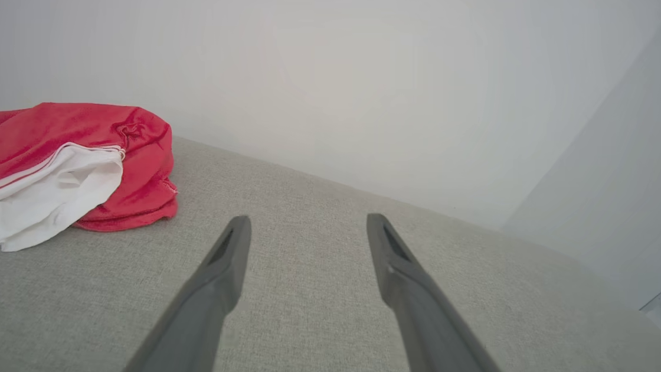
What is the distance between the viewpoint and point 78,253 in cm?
22.3

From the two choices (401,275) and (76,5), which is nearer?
(401,275)

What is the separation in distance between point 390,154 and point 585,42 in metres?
0.456

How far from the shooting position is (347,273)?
296 mm

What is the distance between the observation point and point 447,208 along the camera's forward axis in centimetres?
77.3

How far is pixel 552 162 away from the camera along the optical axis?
75.5 centimetres

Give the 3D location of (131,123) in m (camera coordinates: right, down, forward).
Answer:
(-0.241, -0.076, 0.334)

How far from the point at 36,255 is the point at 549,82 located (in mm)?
865

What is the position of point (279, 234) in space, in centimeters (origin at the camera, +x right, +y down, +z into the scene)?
(-5.4, 5.2, 31.2)

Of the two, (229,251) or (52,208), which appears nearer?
(229,251)

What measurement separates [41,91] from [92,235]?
0.485 meters

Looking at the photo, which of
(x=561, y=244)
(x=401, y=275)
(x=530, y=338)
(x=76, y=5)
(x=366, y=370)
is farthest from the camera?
(x=561, y=244)

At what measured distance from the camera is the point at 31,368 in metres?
0.160

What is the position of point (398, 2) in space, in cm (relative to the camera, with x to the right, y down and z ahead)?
(12.2, -32.7, 50.3)

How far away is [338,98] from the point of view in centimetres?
58.3

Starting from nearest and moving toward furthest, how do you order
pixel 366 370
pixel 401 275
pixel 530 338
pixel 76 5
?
pixel 401 275 → pixel 366 370 → pixel 530 338 → pixel 76 5

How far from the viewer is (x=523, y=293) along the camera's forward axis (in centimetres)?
36.0

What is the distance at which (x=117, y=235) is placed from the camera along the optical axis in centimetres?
24.8

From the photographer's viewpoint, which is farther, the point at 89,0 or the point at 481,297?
the point at 89,0

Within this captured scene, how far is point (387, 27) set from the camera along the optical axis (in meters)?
0.524

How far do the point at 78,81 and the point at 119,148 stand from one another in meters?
0.353

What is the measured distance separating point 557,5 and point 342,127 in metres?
0.469

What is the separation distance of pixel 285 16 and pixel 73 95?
43.5cm
